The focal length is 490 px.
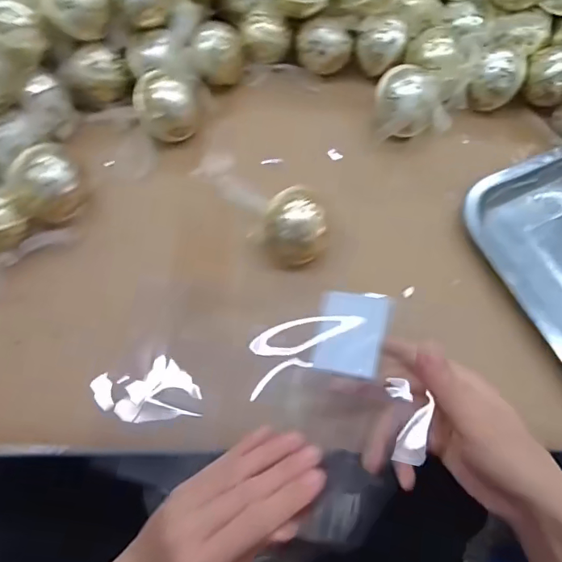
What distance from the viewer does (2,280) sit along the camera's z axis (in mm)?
399

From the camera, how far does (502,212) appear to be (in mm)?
428

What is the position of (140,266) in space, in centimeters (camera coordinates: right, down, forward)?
(-12.5, -1.3, 43.3)

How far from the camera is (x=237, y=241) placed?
16.14 inches

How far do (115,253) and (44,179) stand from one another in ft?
0.269

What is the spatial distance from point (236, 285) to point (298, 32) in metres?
0.259

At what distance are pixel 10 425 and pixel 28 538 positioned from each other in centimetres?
23.0

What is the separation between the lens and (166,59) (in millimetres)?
442

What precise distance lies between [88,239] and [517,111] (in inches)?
16.98

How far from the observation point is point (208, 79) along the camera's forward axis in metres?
0.468

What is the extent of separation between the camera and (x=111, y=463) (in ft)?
1.142

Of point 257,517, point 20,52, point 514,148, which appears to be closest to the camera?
point 257,517

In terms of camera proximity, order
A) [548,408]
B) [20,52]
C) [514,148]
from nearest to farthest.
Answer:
[548,408] < [20,52] < [514,148]

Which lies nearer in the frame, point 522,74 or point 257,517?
point 257,517

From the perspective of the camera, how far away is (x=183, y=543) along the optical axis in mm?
276

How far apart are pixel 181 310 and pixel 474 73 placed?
0.343m

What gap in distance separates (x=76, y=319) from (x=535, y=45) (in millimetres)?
496

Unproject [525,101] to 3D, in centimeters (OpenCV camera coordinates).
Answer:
(24.1, -17.7, 47.9)

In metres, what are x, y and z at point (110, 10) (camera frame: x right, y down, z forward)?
(-0.152, -0.240, 0.431)

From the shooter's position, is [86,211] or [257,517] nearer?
[257,517]

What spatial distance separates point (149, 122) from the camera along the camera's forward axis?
0.441 meters

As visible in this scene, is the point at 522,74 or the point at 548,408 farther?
the point at 522,74

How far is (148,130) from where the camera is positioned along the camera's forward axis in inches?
17.50
